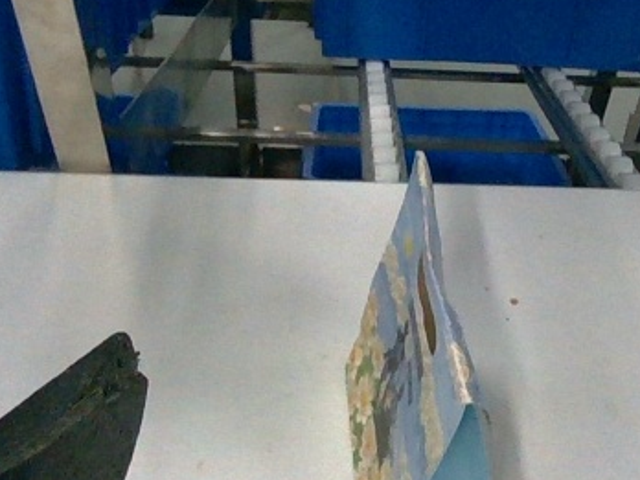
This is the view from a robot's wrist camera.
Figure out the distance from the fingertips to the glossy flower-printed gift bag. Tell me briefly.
18.3 centimeters, roughly.
